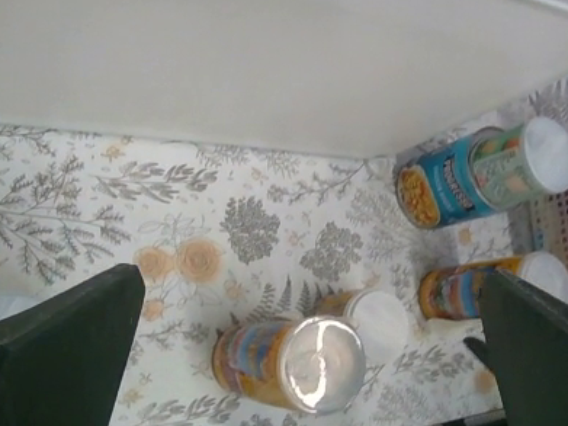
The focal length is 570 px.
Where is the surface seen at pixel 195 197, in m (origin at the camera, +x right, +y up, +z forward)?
(-0.079, 0.014, 0.513)

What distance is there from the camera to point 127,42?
0.33m

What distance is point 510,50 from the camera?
1.168ft

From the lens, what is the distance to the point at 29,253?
445 millimetres

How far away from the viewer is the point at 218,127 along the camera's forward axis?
48.1 centimetres

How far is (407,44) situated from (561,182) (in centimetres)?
22.2

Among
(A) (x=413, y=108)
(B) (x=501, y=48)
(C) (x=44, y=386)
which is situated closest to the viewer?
(C) (x=44, y=386)

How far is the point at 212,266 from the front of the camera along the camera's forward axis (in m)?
0.51

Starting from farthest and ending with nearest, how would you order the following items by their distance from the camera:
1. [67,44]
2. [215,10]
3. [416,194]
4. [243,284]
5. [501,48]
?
[416,194], [243,284], [501,48], [67,44], [215,10]

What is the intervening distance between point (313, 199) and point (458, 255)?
196mm

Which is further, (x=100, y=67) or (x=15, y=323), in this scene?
(x=100, y=67)

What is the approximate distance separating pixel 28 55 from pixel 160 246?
0.20 meters

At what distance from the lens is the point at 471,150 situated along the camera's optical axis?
0.52 meters

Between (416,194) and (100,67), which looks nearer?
(100,67)

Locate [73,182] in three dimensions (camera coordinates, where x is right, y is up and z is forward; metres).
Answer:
(-0.171, 0.025, 0.469)

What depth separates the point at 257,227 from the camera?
535mm

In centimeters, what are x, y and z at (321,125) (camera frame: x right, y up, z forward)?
(3.3, 7.5, 48.6)

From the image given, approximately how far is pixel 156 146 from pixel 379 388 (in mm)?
318

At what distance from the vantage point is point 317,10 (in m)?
0.30

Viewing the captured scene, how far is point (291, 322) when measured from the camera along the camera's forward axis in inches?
15.41

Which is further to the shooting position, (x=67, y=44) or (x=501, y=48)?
(x=501, y=48)

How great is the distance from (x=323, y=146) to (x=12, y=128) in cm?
26.7

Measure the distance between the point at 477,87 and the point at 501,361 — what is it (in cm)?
32.8
